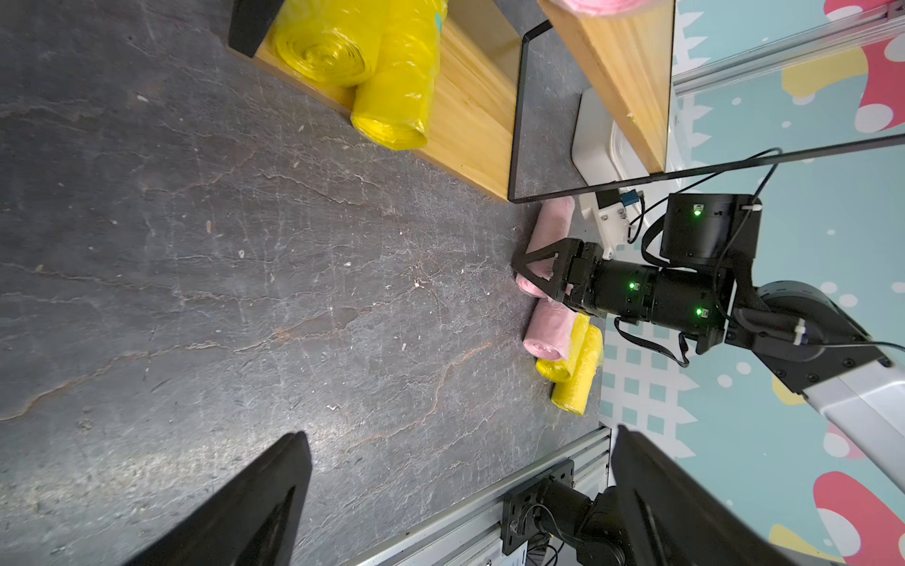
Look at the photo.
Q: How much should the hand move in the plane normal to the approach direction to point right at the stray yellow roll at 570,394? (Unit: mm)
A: 168 mm to the right and 267 mm down
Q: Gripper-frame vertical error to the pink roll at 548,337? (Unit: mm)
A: 160 mm down
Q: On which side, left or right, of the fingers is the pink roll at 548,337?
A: Right
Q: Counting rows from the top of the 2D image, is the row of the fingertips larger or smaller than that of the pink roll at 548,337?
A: Larger
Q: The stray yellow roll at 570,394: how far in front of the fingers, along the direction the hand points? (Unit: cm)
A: Approx. 27.7 cm
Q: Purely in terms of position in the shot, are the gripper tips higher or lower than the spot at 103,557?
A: Higher
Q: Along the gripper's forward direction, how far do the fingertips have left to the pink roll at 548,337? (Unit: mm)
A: Approx. 263 mm
